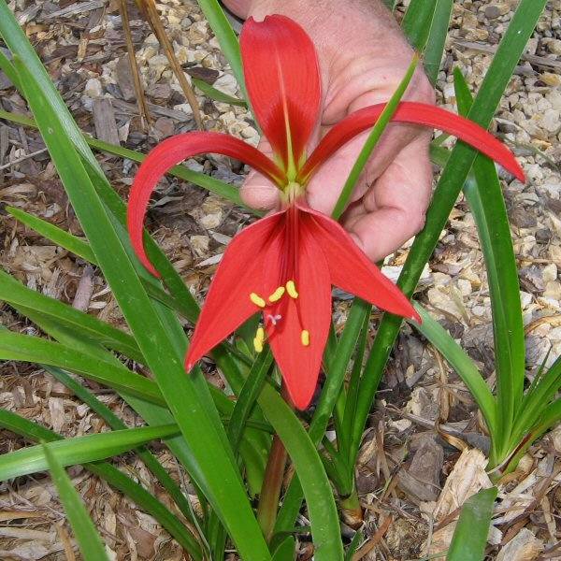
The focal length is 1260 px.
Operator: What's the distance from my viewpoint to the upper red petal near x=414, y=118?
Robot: 46 cm
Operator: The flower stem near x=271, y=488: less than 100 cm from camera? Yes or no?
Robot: yes
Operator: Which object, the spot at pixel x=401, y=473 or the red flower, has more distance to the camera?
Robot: the spot at pixel x=401, y=473
